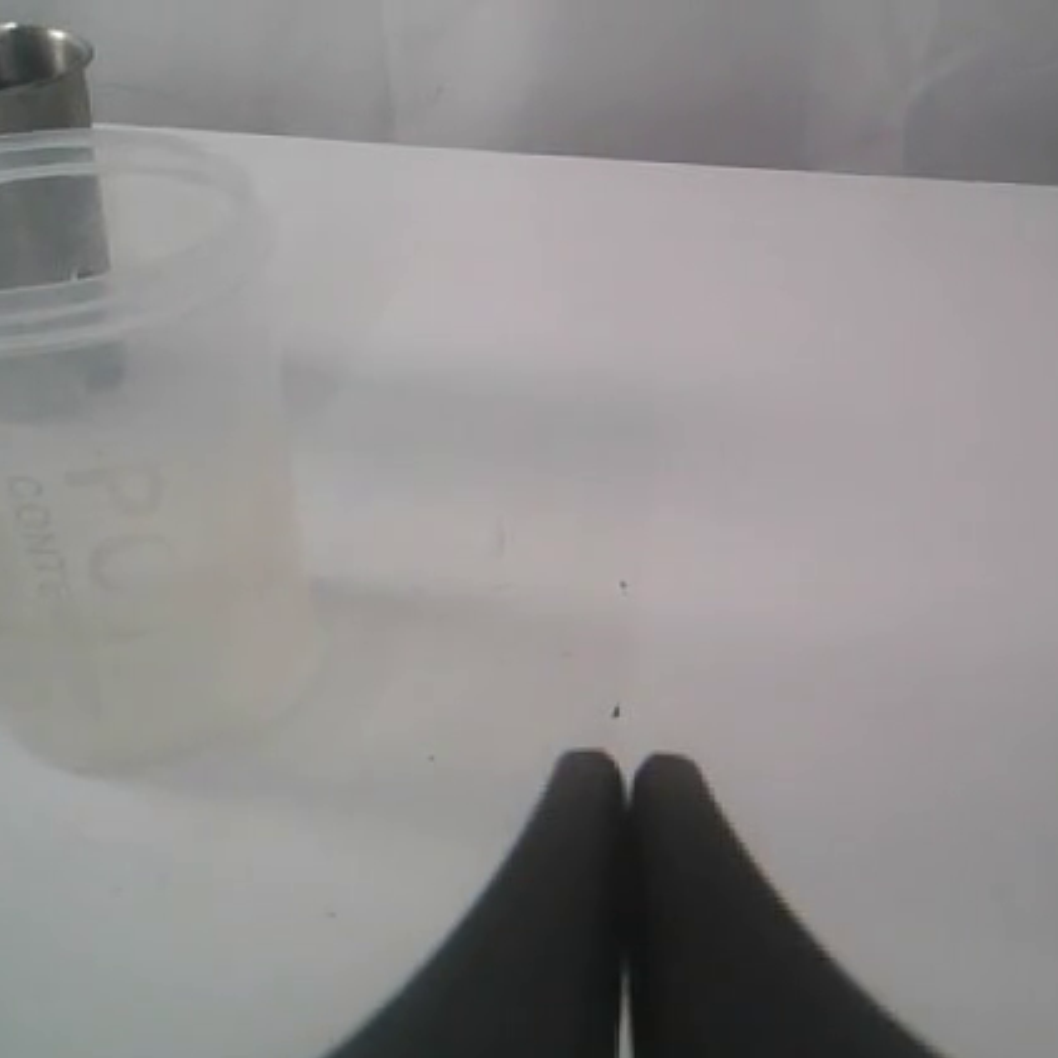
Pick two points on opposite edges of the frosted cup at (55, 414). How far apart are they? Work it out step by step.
Real size ~ 16.2 cm
Edges: (21, 136), (99, 768)
Size in the image = sqrt((99 - 21)**2 + (768 - 136)**2) = 637 px
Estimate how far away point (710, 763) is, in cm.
33.1
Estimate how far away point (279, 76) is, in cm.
76.8
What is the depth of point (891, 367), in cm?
51.6
